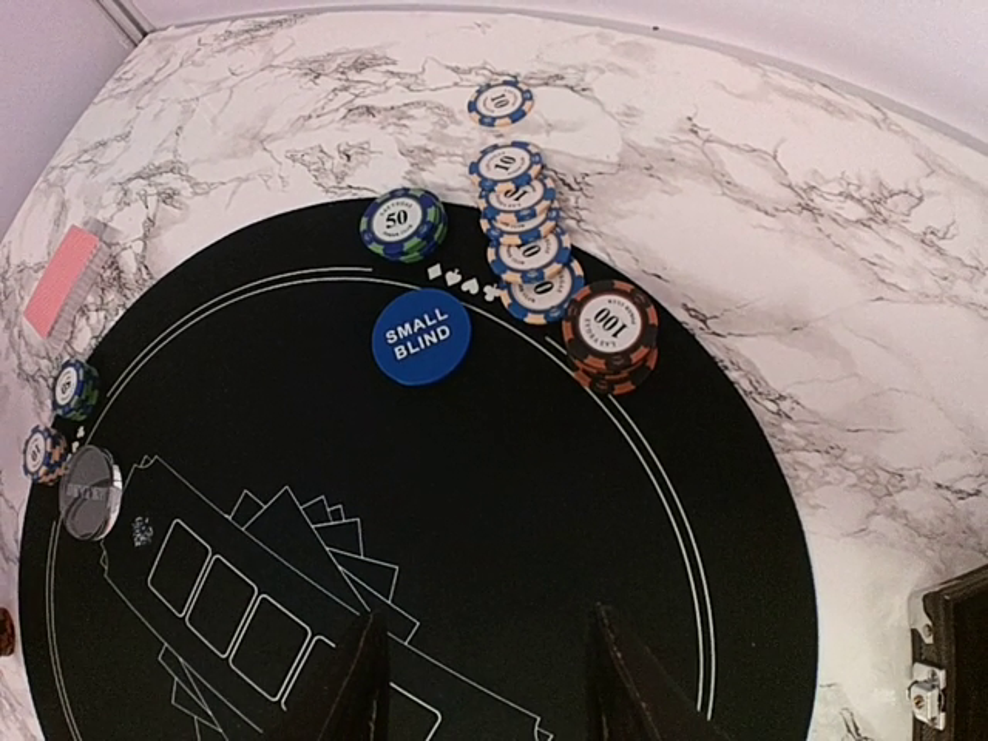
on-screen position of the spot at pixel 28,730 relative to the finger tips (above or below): Below
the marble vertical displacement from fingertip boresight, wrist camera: Up: 0.052 m
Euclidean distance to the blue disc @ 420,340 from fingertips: 0.169 m
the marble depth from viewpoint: 0.230 m
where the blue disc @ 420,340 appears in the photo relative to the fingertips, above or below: Above
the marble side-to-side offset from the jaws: Right: 0.166 m
